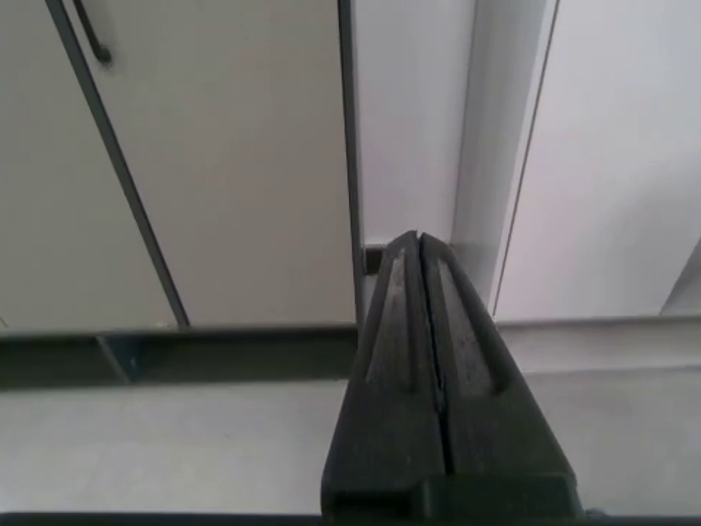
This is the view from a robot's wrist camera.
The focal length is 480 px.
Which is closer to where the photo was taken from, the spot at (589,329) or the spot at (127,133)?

The spot at (127,133)

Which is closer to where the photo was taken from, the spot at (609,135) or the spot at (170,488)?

The spot at (609,135)

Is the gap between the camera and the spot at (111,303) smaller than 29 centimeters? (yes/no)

No

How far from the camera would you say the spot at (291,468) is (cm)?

52.6 centimeters

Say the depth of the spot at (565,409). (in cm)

56.6 centimeters

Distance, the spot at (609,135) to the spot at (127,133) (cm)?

39.7 centimeters

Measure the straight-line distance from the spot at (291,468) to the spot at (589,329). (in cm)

40.7 centimeters

